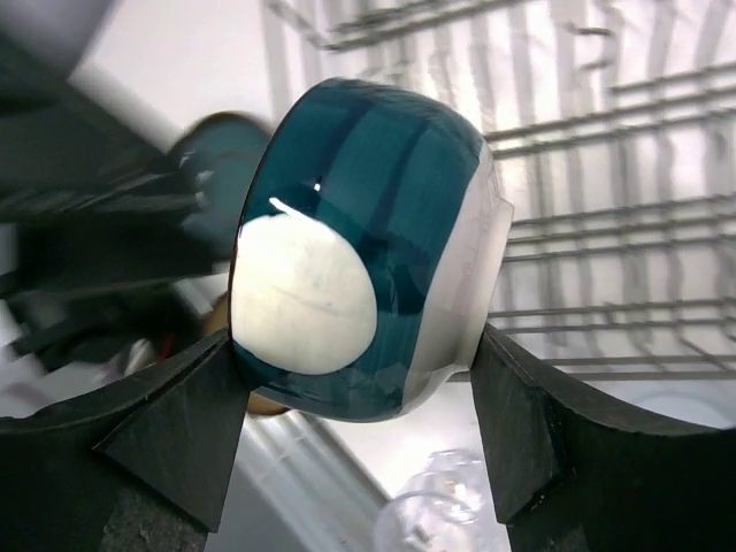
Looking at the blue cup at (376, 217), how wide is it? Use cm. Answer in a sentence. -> Side to side, the width of the blue cup at (376, 217) is about 7.1 cm.
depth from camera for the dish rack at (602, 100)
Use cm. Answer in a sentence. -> From the lens, the dish rack at (602, 100) is about 32.9 cm away.
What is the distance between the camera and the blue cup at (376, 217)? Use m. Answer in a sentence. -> The estimated depth of the blue cup at (376, 217) from the camera is 0.106 m.
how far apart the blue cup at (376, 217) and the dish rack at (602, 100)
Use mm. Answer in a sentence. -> The vector from the blue cup at (376, 217) to the dish rack at (602, 100) has a length of 300 mm.
